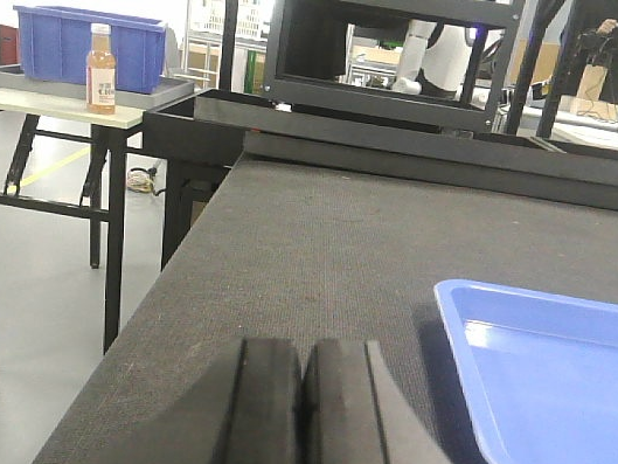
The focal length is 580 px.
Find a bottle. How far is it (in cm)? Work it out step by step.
Position in the image: (102, 70)
Edge pixels: (101, 25), (101, 112)
Size in pixels = 112 − 25 = 87 px
True size ≈ 19.4 cm
Distance from the camera = focal length × true size ÷ size in pixels = 580 × 19.4 ÷ 87 = 129.3 cm
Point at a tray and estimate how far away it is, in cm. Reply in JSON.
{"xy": [585, 409], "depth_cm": 39.9}
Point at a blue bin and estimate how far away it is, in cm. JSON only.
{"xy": [49, 40], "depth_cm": 146.8}
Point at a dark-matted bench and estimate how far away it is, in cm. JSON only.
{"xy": [317, 234], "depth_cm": 67.2}
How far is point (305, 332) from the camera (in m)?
0.45
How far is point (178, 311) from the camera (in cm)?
45.0
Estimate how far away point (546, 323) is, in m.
0.49
